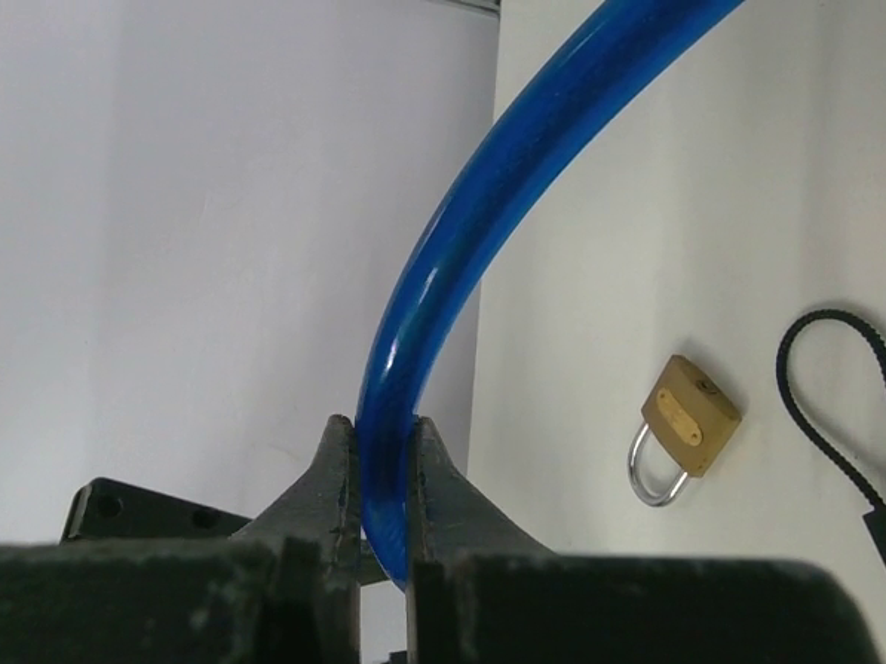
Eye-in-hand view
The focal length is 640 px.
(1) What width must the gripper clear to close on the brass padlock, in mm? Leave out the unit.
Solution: 57
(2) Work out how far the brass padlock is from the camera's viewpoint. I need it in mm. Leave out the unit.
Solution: 403
